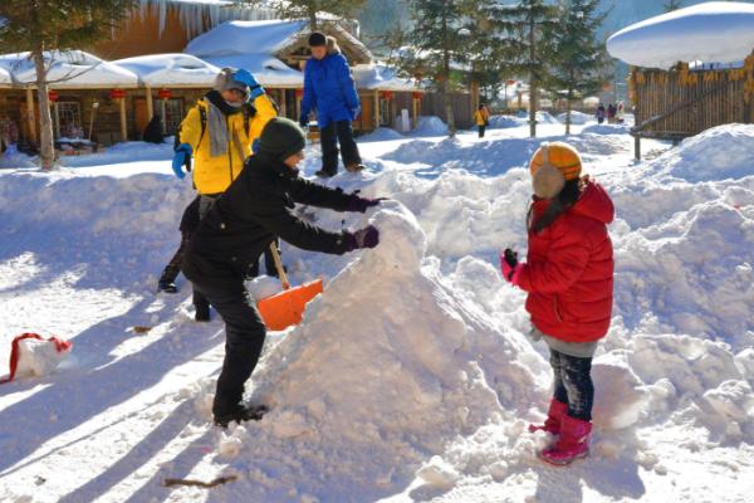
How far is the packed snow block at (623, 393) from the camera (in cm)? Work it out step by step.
Endpoints: (614, 356), (614, 430)
Real size ≈ 34.7 cm
Size in the image = 430 - 356 = 74 px
Focal length ≈ 760 px
Distance = focal length · real size / size in the image = 760 · 34.7 / 74 = 356.4 cm
